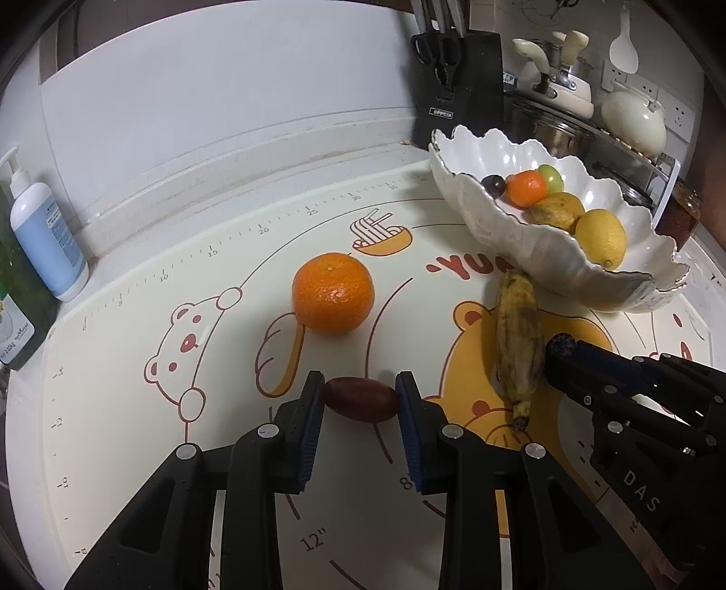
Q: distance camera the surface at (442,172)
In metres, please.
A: 0.181 m.
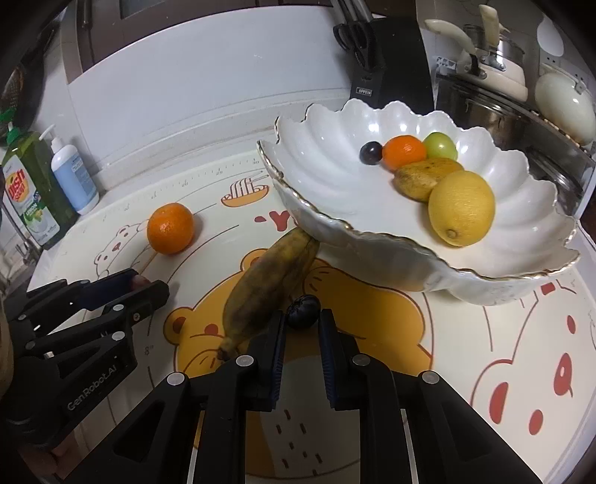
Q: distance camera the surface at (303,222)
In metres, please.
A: 0.121 m.
